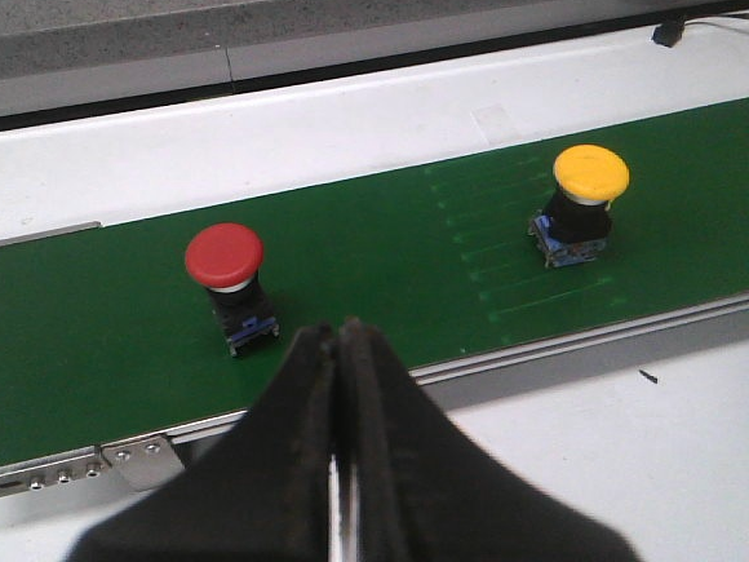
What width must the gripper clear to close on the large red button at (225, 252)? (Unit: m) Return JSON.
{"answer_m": 0.036}

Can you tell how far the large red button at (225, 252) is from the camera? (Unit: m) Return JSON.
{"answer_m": 0.310}

